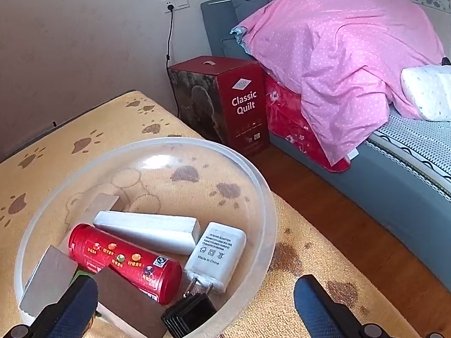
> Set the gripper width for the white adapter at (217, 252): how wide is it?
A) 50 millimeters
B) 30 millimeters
B
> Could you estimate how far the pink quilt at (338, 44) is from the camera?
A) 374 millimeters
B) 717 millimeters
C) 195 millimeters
B
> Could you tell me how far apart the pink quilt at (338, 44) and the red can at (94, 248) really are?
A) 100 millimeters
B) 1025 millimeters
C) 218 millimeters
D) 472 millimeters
B
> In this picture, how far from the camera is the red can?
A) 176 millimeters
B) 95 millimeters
A
